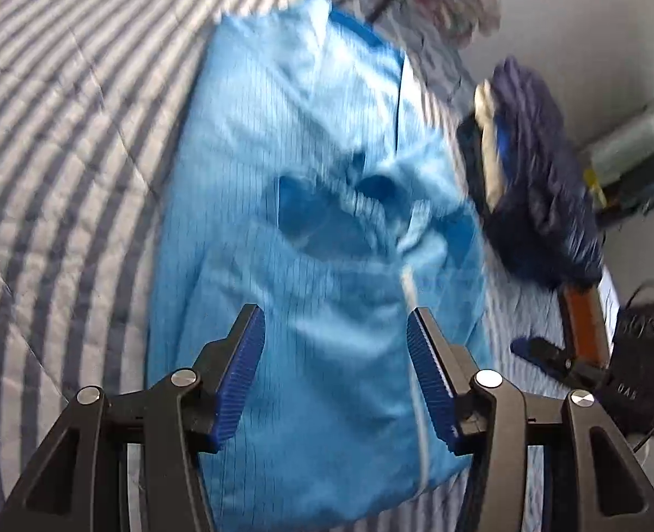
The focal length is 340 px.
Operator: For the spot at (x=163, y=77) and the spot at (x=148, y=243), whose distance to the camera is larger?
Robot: the spot at (x=163, y=77)
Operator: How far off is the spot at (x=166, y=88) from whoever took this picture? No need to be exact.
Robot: 200 mm
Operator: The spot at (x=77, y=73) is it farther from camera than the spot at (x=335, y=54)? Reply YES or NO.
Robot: NO
